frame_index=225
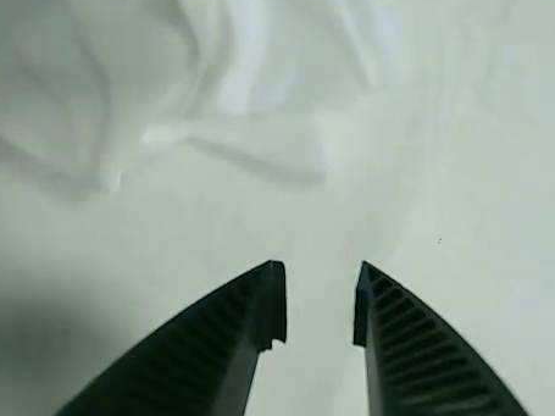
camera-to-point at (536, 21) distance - 22 cm.
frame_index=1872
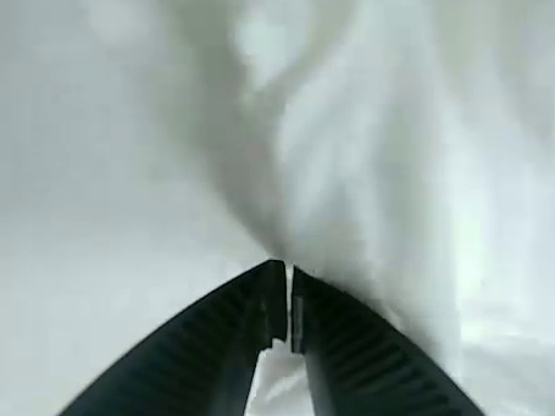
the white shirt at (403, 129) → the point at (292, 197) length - 3 cm.
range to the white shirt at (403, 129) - 11 cm.
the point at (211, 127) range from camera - 12 cm.
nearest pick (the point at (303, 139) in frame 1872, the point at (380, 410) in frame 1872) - The point at (380, 410) in frame 1872.
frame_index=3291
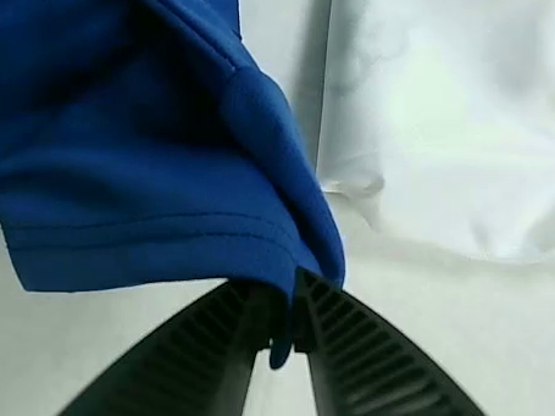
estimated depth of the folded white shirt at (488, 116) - 23 cm.
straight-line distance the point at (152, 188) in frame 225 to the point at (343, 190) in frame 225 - 8 cm.
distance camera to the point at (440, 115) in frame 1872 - 11 cm.
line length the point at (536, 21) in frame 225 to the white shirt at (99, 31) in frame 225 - 18 cm.
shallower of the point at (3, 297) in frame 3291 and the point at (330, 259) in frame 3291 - The point at (330, 259) in frame 3291.
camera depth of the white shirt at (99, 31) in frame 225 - 22 cm.
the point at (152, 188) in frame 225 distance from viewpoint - 23 cm.
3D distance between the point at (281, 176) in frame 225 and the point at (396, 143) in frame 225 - 5 cm.
